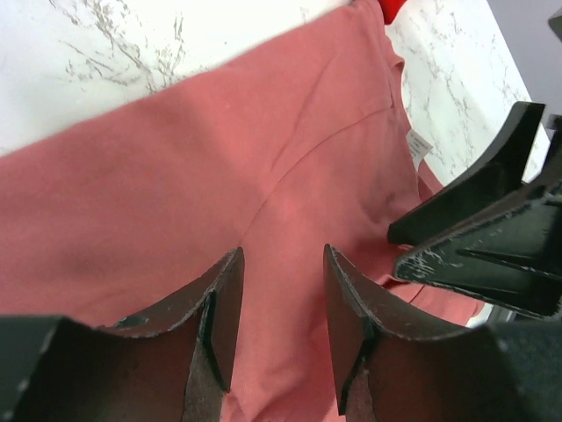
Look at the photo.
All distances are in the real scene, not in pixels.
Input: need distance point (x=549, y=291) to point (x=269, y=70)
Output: 20.4 centimetres.
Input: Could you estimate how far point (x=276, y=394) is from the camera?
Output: 19.0 centimetres.
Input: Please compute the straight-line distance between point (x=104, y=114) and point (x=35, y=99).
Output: 2.9 centimetres.
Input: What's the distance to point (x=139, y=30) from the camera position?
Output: 18.7 centimetres.
